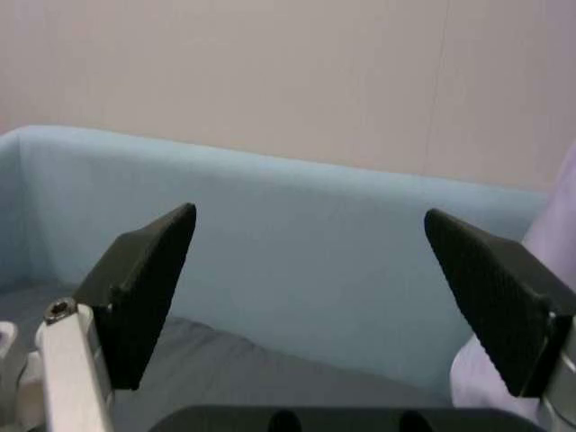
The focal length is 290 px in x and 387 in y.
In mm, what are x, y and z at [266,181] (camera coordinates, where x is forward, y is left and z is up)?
(731, 47, 67)

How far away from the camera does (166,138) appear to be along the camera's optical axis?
859 millimetres

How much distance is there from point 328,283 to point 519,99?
20.57 inches

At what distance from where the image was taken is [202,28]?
0.778 meters

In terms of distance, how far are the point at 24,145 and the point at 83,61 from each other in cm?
25.2

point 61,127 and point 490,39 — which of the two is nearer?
point 490,39

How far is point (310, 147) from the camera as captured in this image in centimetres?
76.1

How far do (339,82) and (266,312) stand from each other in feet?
1.603

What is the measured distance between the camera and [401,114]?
69.6cm

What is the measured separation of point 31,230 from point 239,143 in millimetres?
708

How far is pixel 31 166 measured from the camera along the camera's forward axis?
0.904 meters

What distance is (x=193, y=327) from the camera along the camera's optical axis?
2.654 feet

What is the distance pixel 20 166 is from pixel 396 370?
1.160 m

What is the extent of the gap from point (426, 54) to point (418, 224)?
0.953 ft

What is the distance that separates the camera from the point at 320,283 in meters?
0.744

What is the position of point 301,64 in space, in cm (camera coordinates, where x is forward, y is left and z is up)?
(73.3, -3.8, 28.7)

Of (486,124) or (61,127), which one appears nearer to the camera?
(486,124)

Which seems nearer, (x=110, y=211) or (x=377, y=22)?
(x=377, y=22)

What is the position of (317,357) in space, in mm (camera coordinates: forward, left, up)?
(794, -85, -285)

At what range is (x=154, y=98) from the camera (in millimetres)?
849

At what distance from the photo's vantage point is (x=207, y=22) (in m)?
0.772
